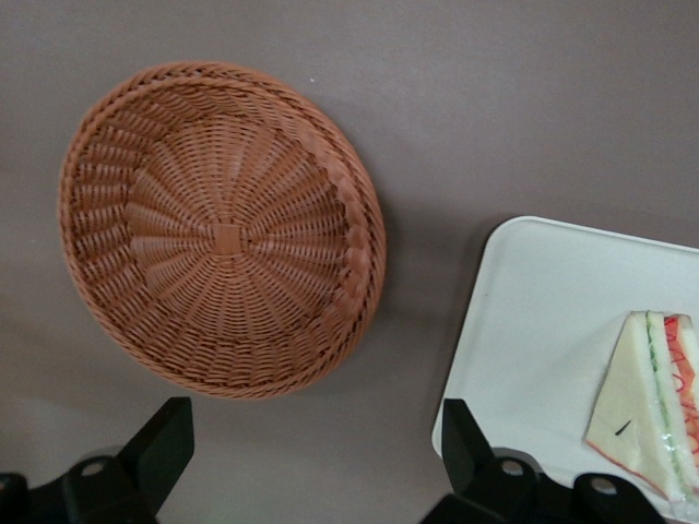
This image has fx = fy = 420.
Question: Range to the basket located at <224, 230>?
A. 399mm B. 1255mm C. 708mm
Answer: A

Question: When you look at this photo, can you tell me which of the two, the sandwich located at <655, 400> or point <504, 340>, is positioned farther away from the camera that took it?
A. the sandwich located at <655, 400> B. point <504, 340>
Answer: B

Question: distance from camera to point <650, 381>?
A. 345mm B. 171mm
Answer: A

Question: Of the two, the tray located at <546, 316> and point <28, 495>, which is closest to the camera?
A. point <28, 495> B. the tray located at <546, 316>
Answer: A

